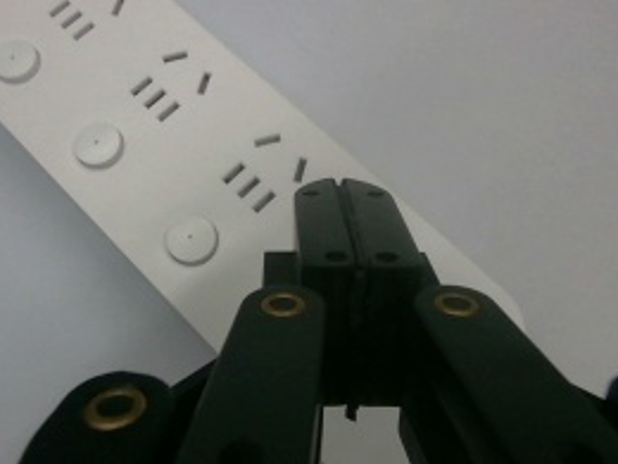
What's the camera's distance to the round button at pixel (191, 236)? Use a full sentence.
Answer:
The depth of the round button at pixel (191, 236) is 147 mm.
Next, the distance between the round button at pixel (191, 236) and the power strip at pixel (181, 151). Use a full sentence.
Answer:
Between the round button at pixel (191, 236) and the power strip at pixel (181, 151), the distance is 28 mm.
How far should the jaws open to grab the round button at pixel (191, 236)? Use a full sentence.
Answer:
The real-world width of the round button at pixel (191, 236) is close to 15 mm.
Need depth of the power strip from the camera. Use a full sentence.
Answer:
The camera is separated from the power strip by 156 mm.
